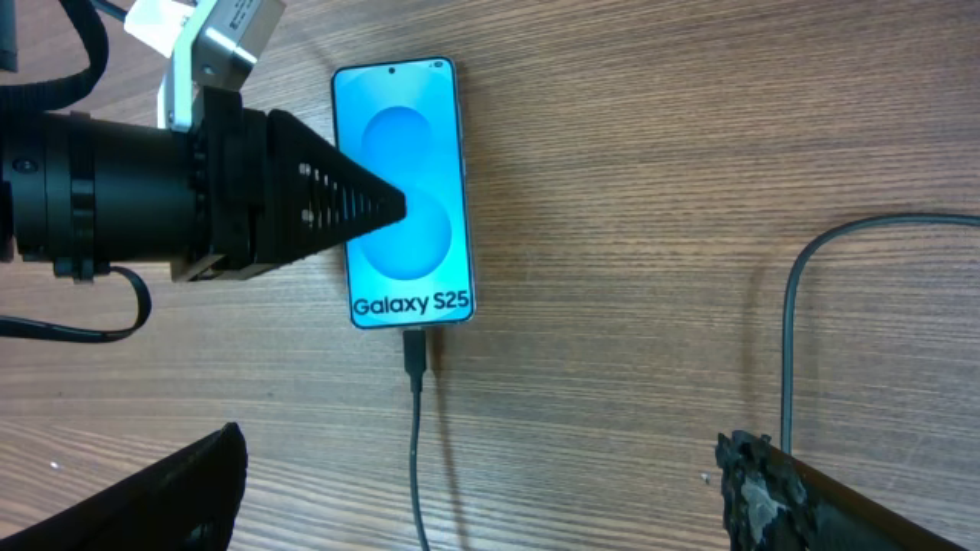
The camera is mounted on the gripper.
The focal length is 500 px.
Input: Do we move right or left to line up with the phone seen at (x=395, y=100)?
Output: left
Input: If the end effector travels 100 mm straight along where it's pointed, does it stop short of the phone? Yes or no?
Output: Yes.
Input: In the gripper frame, what's the up/down move from the current aim to the phone? In mm, please. Positive means down.
Output: -46
